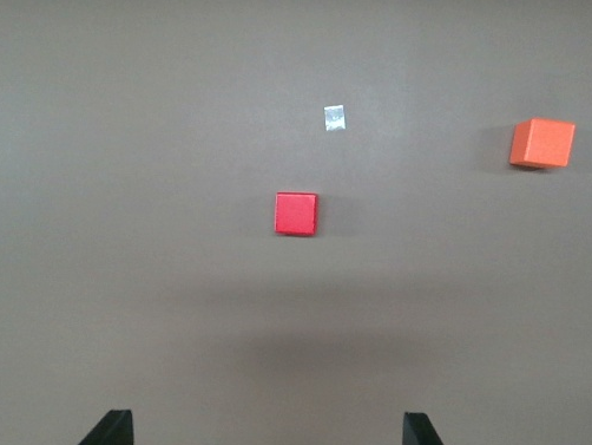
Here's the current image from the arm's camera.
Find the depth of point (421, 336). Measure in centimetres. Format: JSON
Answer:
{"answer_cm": 59.8}
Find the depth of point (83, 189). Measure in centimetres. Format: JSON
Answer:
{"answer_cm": 61.7}
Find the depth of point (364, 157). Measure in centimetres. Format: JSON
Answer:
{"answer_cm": 58.5}
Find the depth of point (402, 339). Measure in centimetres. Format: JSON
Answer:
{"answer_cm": 60.0}
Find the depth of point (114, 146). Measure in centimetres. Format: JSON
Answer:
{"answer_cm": 60.9}
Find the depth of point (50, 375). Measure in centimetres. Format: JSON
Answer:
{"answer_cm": 64.4}
